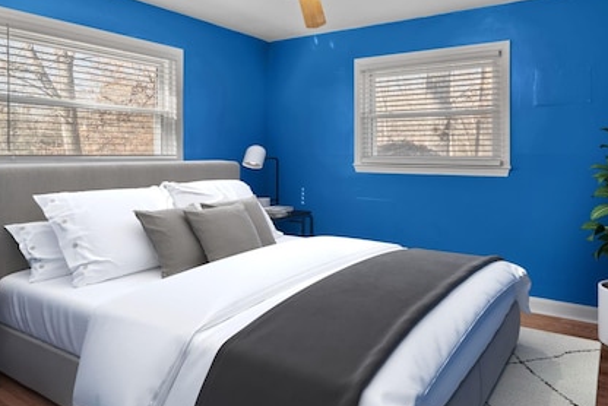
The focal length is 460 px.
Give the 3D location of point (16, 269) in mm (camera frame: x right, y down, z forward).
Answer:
(-1637, 379, 2901)

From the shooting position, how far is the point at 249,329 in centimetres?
173

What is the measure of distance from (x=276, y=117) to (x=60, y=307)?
300 cm

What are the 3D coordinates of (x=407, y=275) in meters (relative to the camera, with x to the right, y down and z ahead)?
(0.52, 0.36, 2.26)

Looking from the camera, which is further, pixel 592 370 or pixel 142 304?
pixel 592 370

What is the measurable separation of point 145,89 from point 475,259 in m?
2.88

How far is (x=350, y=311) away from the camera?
1.83 m

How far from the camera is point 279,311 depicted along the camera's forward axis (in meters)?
1.87

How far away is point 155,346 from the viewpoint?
1.80 metres

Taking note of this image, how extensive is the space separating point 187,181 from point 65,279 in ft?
4.52

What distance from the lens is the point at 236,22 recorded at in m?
4.23

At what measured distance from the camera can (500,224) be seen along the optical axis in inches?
141

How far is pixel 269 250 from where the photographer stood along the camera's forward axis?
2805mm

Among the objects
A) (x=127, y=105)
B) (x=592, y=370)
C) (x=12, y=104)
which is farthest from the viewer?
(x=127, y=105)

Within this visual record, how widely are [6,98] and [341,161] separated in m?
2.61

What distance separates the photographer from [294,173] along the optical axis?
189 inches

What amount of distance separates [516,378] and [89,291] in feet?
7.47

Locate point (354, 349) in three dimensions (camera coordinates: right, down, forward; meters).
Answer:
(0.17, 0.48, 1.53)

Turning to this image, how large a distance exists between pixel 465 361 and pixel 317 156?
305 centimetres

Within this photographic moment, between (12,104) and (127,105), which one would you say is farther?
(127,105)

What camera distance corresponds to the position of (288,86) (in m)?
4.75

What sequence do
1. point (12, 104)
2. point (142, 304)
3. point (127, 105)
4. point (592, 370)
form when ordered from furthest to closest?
point (127, 105) > point (12, 104) > point (592, 370) > point (142, 304)

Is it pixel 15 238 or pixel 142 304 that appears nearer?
pixel 142 304
